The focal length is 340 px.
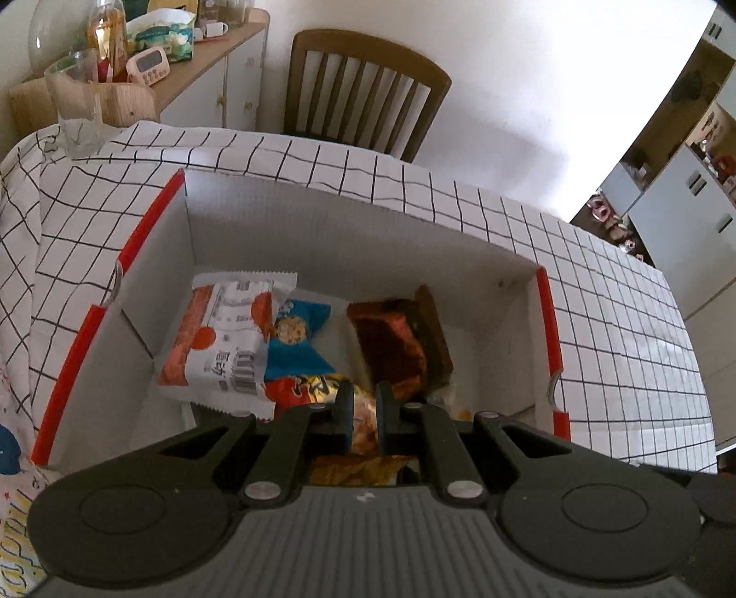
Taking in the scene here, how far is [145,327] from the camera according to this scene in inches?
7.81

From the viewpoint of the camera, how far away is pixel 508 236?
1.350ft

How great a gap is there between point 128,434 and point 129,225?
0.685 feet

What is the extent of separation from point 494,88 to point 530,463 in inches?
42.76

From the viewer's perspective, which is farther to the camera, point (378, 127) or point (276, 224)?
point (378, 127)

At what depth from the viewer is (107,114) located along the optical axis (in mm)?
329

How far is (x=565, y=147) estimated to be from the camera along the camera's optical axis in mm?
956

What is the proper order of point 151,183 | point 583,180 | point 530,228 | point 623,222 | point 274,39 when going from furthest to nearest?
point 623,222 > point 583,180 > point 274,39 > point 530,228 > point 151,183

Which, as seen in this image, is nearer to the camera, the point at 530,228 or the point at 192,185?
the point at 192,185

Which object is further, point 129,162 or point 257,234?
point 129,162

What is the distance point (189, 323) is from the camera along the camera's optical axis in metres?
0.184

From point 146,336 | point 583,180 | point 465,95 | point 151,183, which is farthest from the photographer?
point 583,180

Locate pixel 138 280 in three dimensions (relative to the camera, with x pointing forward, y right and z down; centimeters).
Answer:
(17.6, -13.6, -1.6)

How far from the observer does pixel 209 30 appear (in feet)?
1.717

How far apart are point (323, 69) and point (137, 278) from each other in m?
0.905

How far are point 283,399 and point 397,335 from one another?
8.7cm

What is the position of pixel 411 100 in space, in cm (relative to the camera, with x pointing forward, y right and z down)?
(81.2, 12.7, -56.0)

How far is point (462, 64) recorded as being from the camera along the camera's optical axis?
0.779 meters

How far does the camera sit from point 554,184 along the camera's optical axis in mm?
1097

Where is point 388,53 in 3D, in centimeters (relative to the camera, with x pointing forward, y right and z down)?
(73.1, 6.3, -66.9)

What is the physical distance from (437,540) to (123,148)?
49.5 cm

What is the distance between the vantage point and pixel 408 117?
0.857m

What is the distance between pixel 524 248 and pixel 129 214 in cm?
46.6
